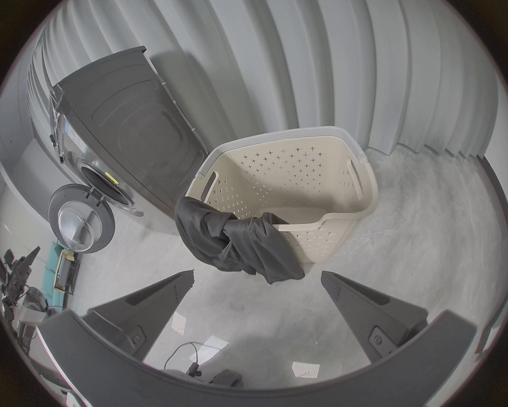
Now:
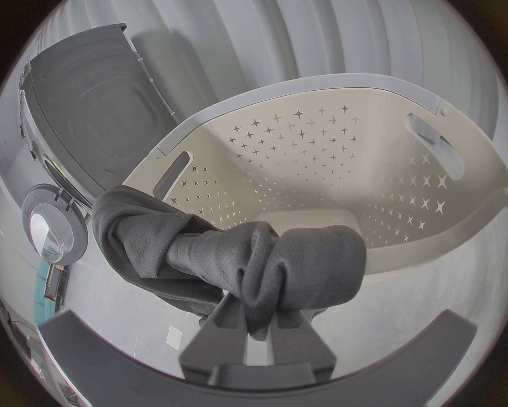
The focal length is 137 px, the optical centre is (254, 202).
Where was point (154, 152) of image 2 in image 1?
[199, 175]
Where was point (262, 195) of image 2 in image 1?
[262, 196]
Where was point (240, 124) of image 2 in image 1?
[247, 154]
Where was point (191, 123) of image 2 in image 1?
[217, 153]
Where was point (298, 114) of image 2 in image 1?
[283, 151]
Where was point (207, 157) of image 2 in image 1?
[226, 173]
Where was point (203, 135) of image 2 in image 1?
[224, 160]
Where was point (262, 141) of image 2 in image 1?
[261, 165]
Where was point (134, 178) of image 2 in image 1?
[191, 191]
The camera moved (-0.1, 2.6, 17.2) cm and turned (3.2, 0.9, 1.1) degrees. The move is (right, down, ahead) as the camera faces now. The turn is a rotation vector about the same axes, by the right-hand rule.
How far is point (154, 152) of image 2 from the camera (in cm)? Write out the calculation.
In image 1: (199, 175)
Lens distortion: too large to triangulate
Depth: about 17.4 cm
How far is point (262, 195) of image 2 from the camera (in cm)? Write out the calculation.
In image 1: (262, 196)
Lens distortion: small
Corrected for the turn = (262, 196) rotated by (-3.2, -0.9, -1.1) degrees = (260, 204)
Parallax in y = 204 - 195 = 9 px, too small to triangulate
Depth: about 39.5 cm
